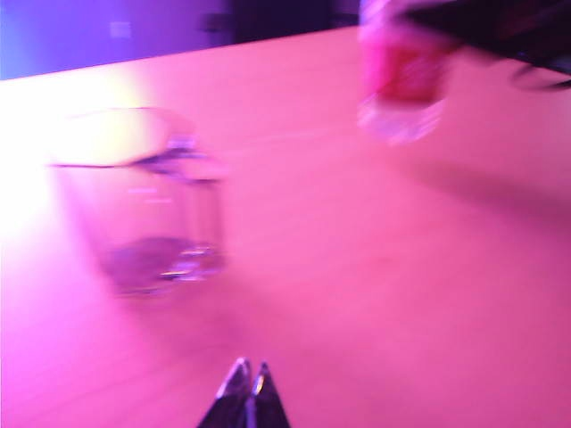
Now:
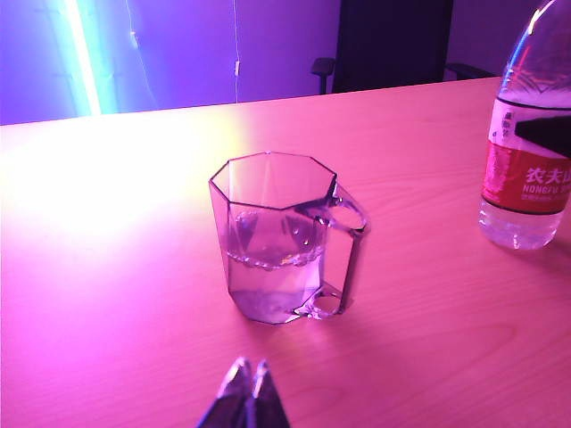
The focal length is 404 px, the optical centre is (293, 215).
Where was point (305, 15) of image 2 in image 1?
out of view
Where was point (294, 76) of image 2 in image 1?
[182, 33]
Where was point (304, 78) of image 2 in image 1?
[192, 35]
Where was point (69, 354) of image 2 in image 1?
out of view
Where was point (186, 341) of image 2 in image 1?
[47, 326]
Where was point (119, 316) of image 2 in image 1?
out of view
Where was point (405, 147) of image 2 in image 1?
[288, 97]
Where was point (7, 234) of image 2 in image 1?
out of view
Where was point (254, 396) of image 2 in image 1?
on the gripper
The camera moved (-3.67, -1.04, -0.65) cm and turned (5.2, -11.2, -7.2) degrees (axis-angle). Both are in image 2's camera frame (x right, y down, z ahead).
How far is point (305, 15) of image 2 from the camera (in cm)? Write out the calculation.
Same point in image 1: out of view, so can't triangulate
Depth by eye ≈ 181.4 cm
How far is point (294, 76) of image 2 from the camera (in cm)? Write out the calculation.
Same point in image 1: (182, 33)
Lens distortion: small
Without the rotation = (182, 33) rotated by (-5.2, 11.2, 7.2) degrees = (286, 73)
Parallax in x = 286 - 294 = -8 px, too small to triangulate
Depth by eye ≈ 192.8 cm
